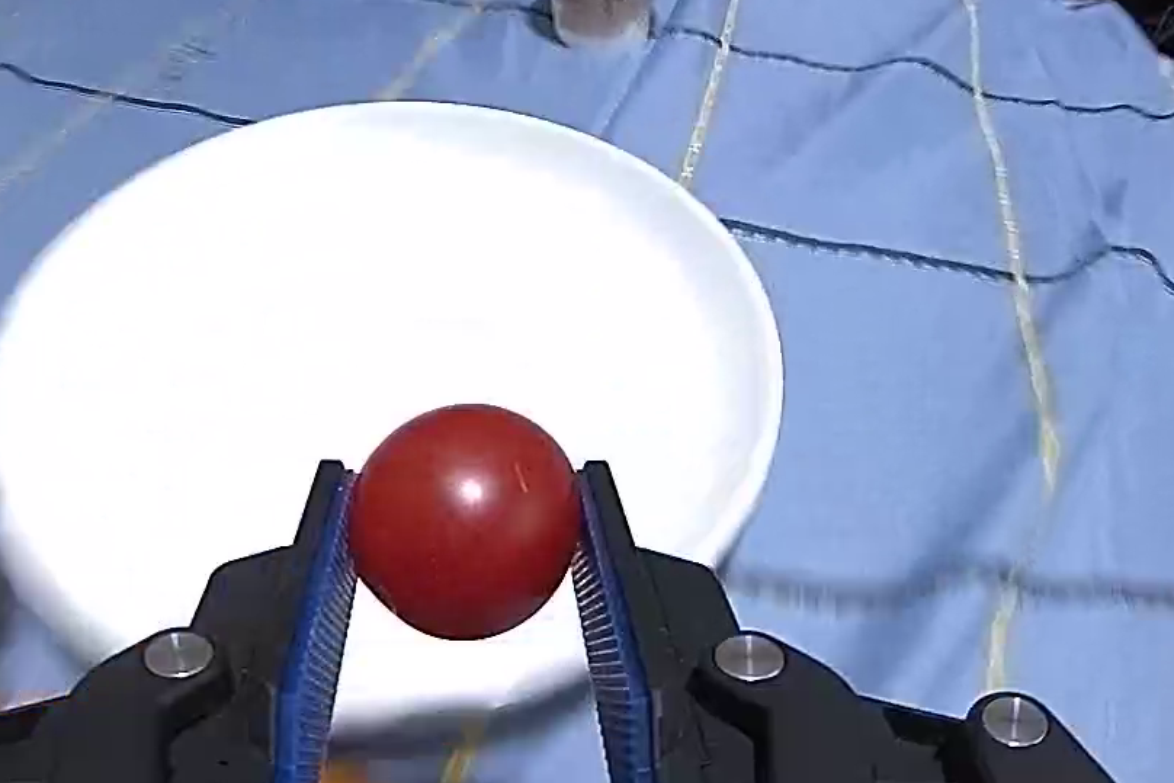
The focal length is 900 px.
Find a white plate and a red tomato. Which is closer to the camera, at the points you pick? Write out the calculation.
White plate: pixel (311, 278), depth ≈ 33.8 cm
Red tomato: pixel (464, 514), depth ≈ 10.5 cm
Comparison: 10.5 < 33.8
Closer to the camera: red tomato
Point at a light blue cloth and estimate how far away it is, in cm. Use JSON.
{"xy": [1070, 363], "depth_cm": 27.9}
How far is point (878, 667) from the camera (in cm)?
20.9
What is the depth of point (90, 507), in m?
0.252
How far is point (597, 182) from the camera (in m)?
0.343
